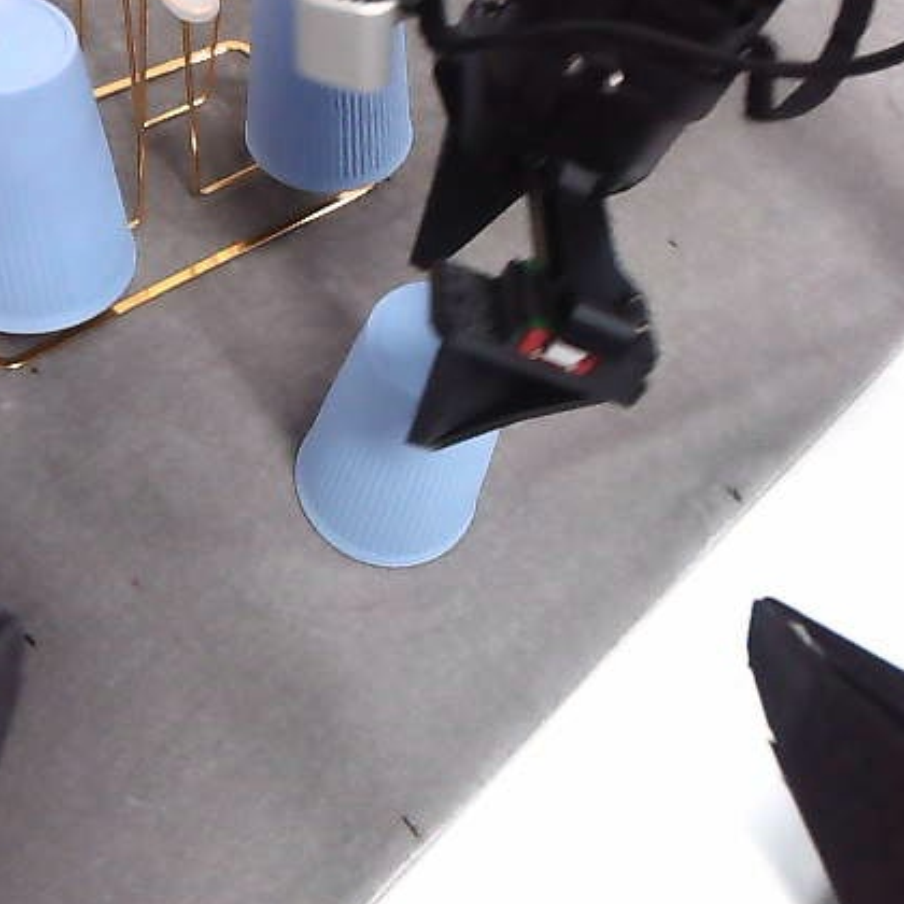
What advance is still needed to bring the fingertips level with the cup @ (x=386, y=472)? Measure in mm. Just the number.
239
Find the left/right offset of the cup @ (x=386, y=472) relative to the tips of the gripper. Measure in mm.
2 to the left
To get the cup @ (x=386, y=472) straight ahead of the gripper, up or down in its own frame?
down
